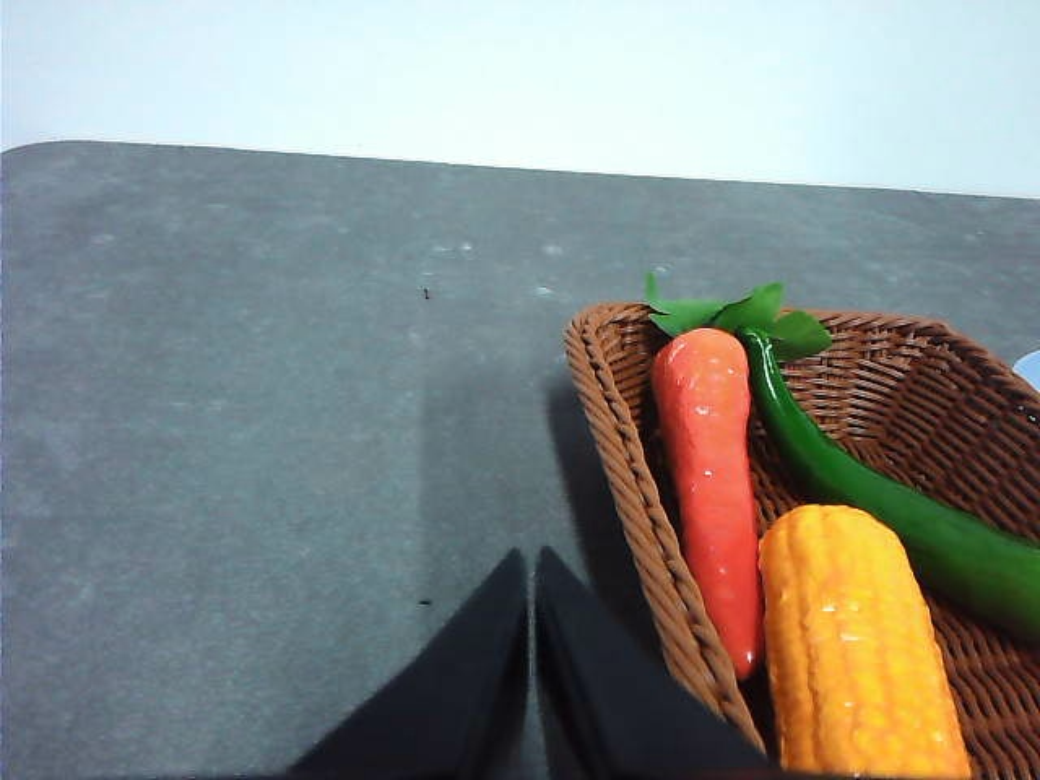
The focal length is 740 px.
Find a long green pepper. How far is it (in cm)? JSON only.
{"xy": [977, 564], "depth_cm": 25.7}
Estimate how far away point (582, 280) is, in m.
0.523
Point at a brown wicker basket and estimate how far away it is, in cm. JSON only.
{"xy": [912, 397], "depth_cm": 35.8}
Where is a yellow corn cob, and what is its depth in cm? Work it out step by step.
Position in the image: (857, 675)
Edges: (768, 658), (934, 635)
Size in the image = √((934 − 768)² + (658 − 635)²) = 168 px
Actual size ≈ 4.5 cm
Depth = focal length × actual size / size in the image = 740 × 4.5 / 168 = 19.8 cm
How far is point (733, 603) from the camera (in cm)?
23.6
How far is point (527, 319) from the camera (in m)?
0.465
